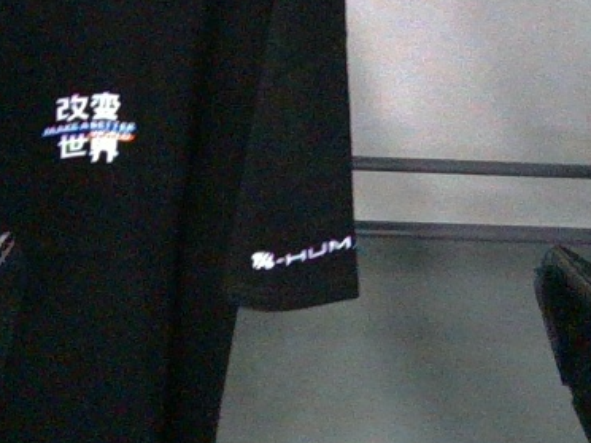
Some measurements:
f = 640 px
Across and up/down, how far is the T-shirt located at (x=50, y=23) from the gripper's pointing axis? Left: 9.6 centimeters; down: 4.3 centimeters
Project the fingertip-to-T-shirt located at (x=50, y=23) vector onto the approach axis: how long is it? 23.4 centimeters
